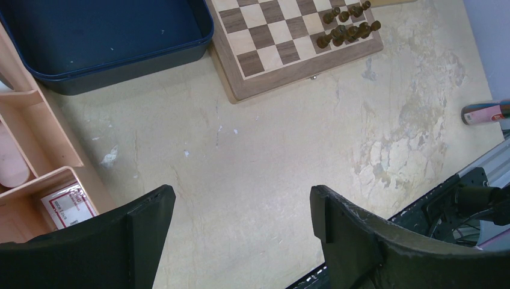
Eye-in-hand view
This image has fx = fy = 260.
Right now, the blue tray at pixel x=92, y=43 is 10.7 inches from the gripper tips.
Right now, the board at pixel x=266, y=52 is 10.0 inches from the gripper tips.
